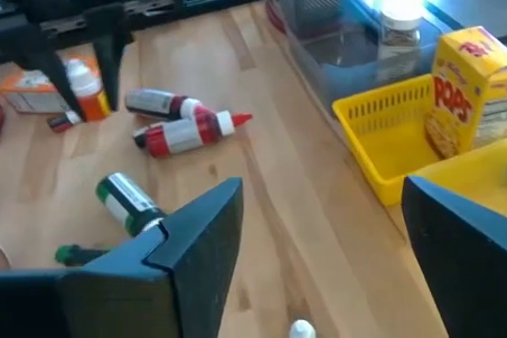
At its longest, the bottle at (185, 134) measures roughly 11.8 cm.
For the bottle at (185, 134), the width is 3.0 cm.
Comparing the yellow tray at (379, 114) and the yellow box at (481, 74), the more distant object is the yellow tray.
